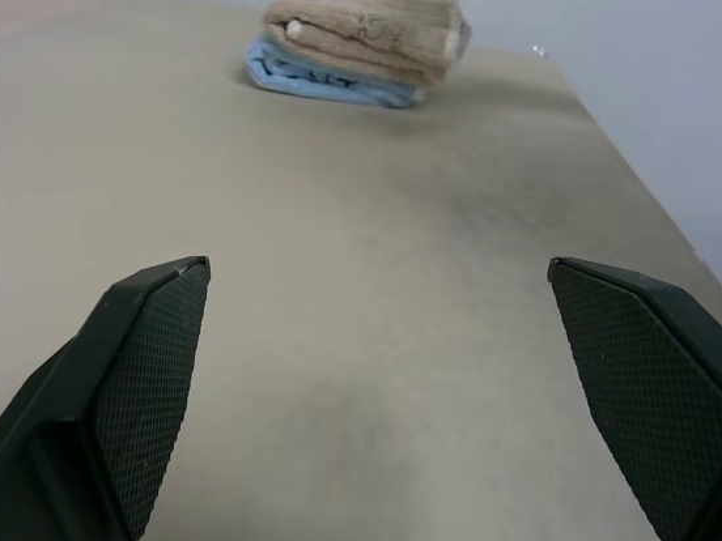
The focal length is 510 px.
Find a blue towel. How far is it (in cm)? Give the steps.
Pixel: (277, 69)
Edges: (247, 56), (400, 108)
Span in pixels = √((400 − 247)² + (108 − 56)²) = 162 px
Physical span ≈ 14.4 cm
Depth = focal length × physical span / span in pixels = 510 × 14.4 / 162 = 45.3 cm
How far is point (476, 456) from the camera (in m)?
0.172
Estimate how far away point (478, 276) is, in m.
0.254
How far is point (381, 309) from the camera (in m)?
0.223
